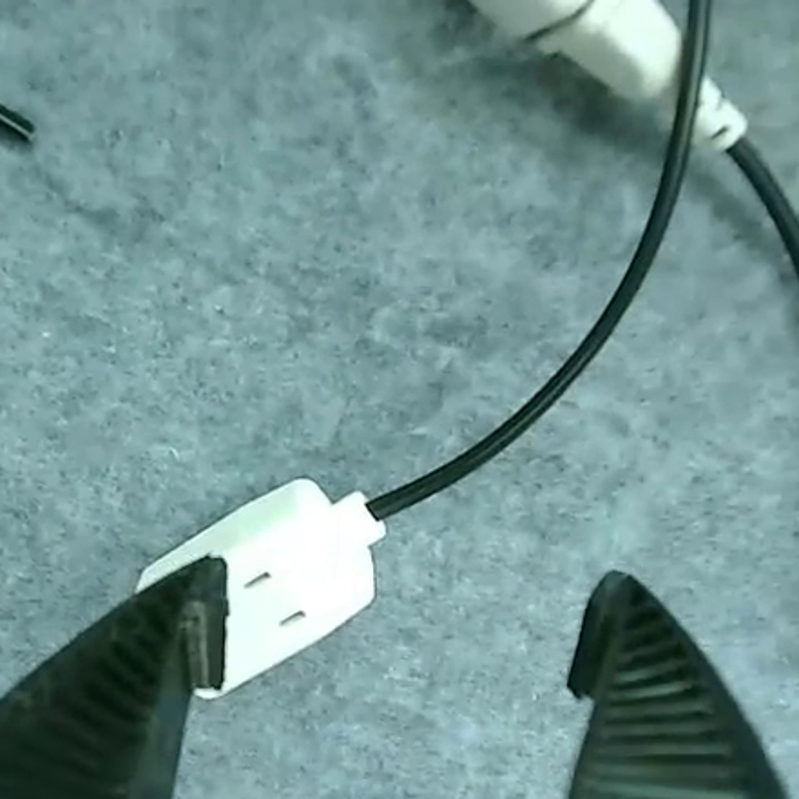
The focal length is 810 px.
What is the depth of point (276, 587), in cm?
17.0
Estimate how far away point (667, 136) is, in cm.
16.0
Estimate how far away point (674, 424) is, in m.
0.178
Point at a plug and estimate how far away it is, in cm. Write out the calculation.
Location: (294, 548)
Edges: (234, 511), (311, 644)
Span in pixels = √((311 - 234)² + (644 - 511)²) = 154 px
Actual span ≈ 3.3 cm
Distance from the camera = focal length × actual span / span in pixels = 810 × 3.3 / 154 = 17.4 cm
